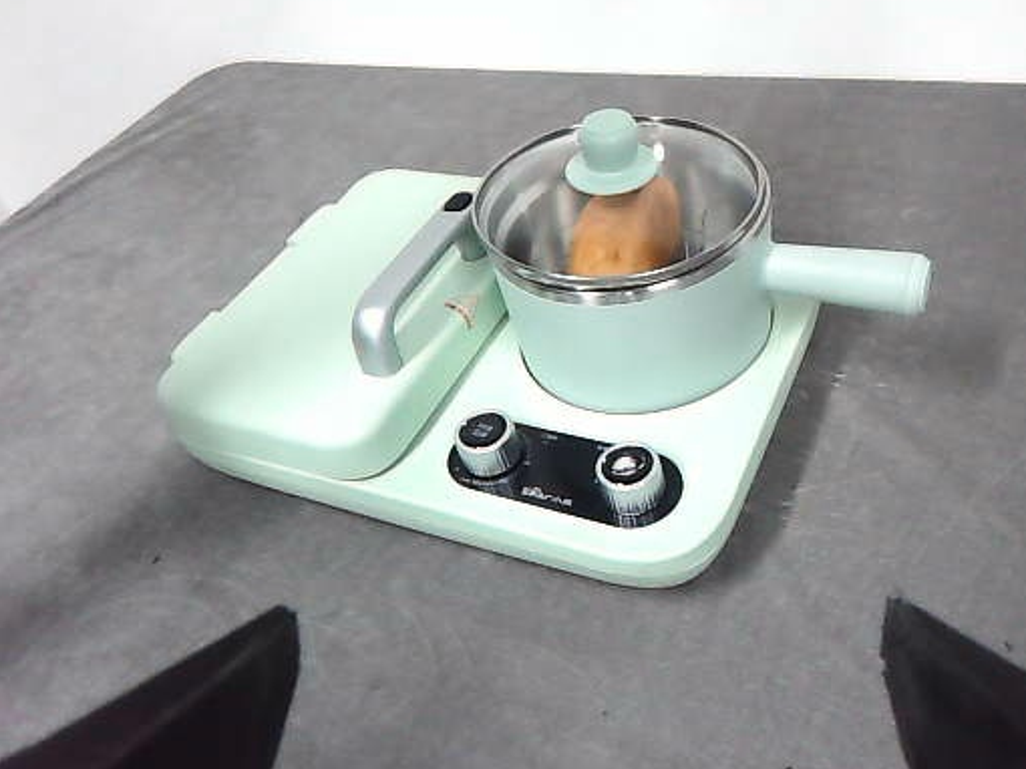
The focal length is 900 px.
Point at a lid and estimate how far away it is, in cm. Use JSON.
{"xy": [530, 202], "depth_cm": 50.1}
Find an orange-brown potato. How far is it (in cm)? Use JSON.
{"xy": [624, 232], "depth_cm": 47.6}
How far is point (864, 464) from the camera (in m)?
0.514
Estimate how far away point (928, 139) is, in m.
0.720
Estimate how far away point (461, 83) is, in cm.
94.9
